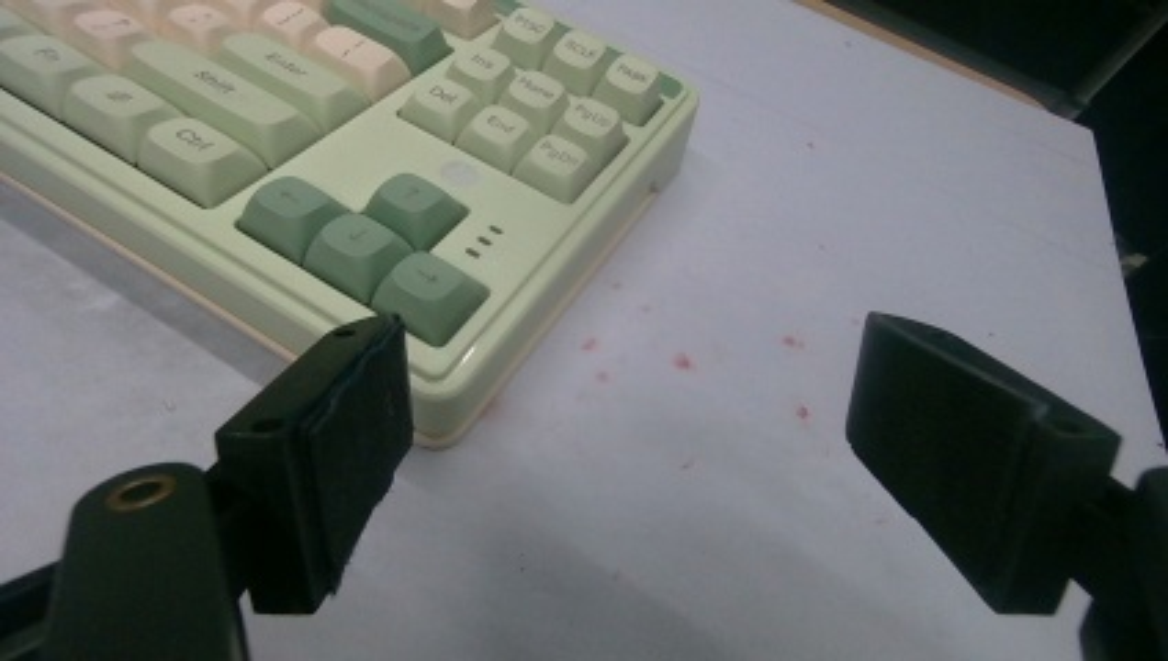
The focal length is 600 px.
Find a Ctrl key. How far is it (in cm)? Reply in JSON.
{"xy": [188, 158], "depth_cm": 13.6}
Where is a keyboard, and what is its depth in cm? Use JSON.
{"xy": [351, 158], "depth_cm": 15.6}
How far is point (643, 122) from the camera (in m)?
0.19
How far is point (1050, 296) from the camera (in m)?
0.24
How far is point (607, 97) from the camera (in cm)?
18.8
